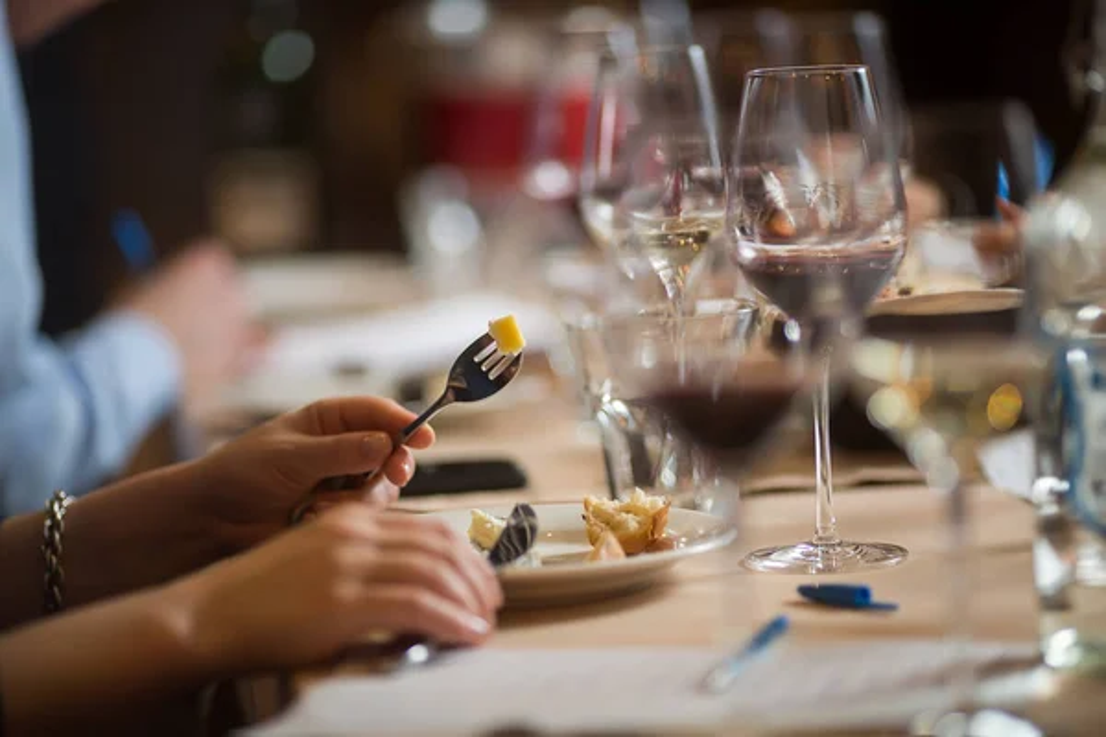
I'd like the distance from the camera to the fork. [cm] Around 107.4 cm
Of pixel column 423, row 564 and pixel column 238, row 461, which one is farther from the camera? Pixel column 238, row 461
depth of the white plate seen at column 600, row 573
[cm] Around 95.8 cm
